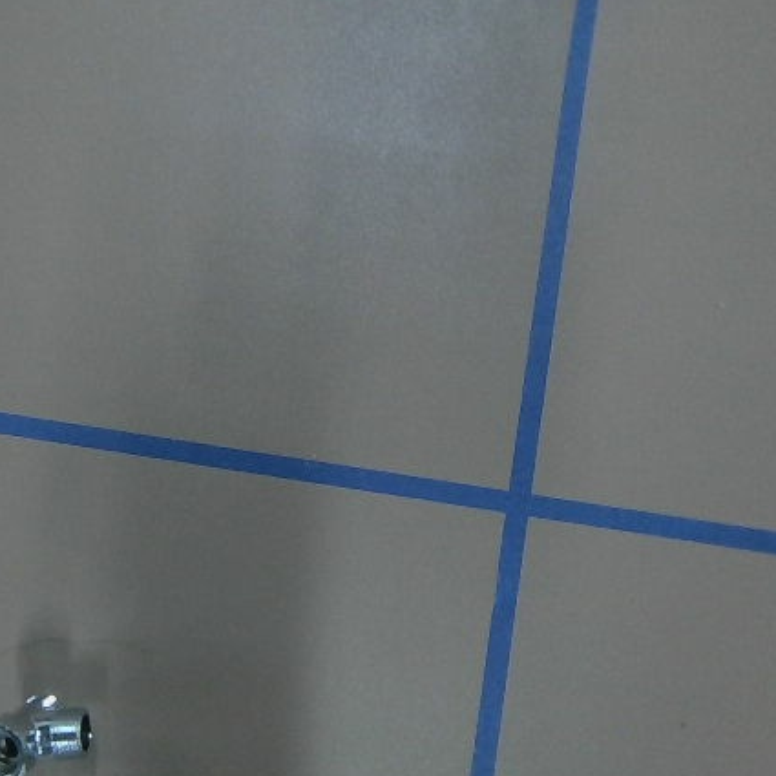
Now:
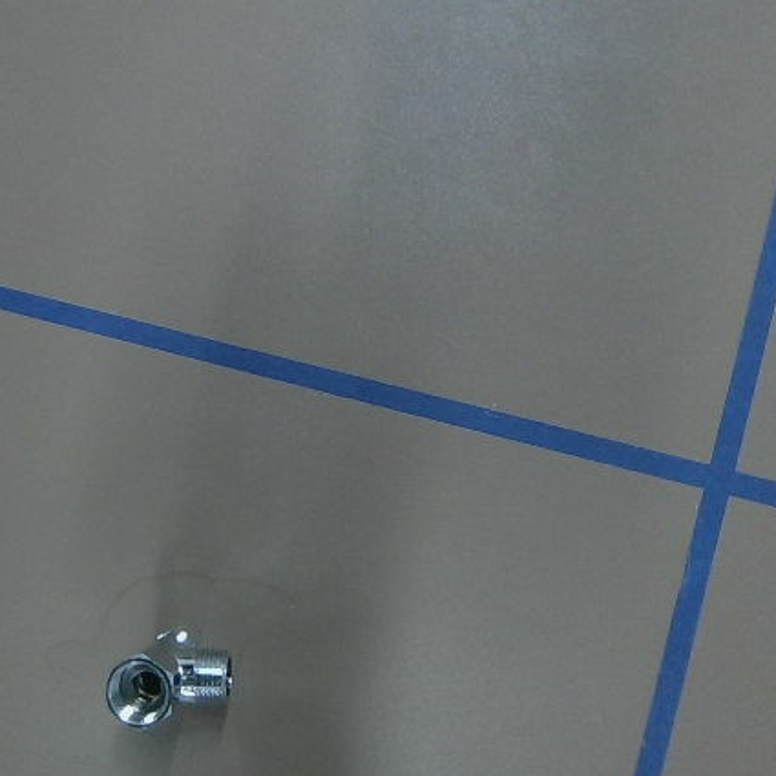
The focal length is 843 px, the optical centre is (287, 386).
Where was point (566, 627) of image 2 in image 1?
[396, 651]
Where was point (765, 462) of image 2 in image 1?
[557, 484]
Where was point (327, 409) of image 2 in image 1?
[165, 474]
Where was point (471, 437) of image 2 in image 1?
[297, 487]
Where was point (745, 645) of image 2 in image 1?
[555, 651]
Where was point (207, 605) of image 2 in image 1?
[69, 667]
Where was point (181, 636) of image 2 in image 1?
[49, 699]
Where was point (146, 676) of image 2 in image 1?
[5, 740]
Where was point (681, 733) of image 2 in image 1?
[507, 737]
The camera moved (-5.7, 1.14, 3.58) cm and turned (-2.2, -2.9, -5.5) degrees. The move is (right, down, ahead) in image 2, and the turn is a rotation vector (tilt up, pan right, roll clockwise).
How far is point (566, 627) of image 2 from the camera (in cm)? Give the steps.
Same point in image 1: (396, 651)
Lens distortion: small
With the camera's turn undone = (396, 651) rotated by (2.2, 2.9, 5.5) degrees = (414, 629)
Disparity in x = 414 - 566 = -152 px
Pixels from centre = 414 - 287 = 127 px
Depth = (focal length * move right - pixels from centre * move ahead) / disparity = (843 * (-5.7) - 127 * 3.58) / (-152) = (-4805.1 - 454.66) / (-152) = -5259.76 / (-152) = 34.6 cm
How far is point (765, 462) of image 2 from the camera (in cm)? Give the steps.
Same point in image 1: (557, 484)
Lens distortion: small
With the camera's turn undone = (557, 484) rotated by (2.2, 2.9, 5.5) degrees = (594, 481)
Disparity in x = 594 - 765 = -171 px
Pixels from centre = 594 - 287 = 307 px
Depth = (focal length * move right - pixels from centre * move ahead) / disparity = (843 * (-5.7) - 307 * 3.58) / (-171) = (-4805.1 - 1099.06) / (-171) = -5904.16 / (-171) = 34.5 cm
